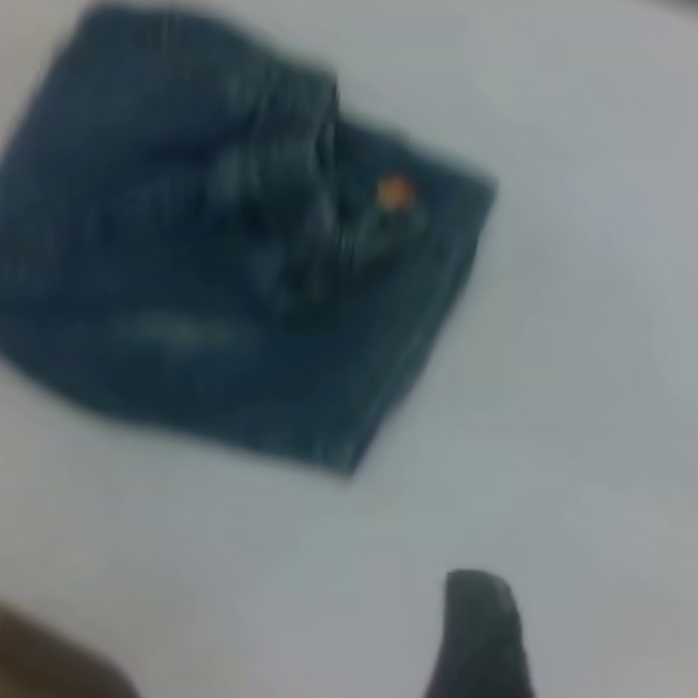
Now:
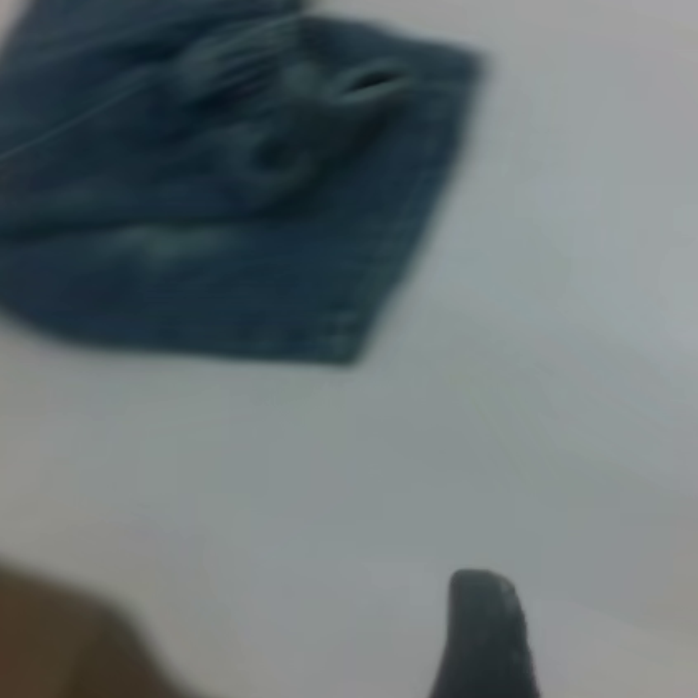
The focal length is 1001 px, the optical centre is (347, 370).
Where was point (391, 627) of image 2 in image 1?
out of view
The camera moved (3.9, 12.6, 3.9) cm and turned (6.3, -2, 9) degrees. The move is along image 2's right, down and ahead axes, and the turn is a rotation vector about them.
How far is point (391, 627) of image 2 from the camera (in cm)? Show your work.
In image 1: out of view, so can't triangulate
Depth by eye: about 42.1 cm
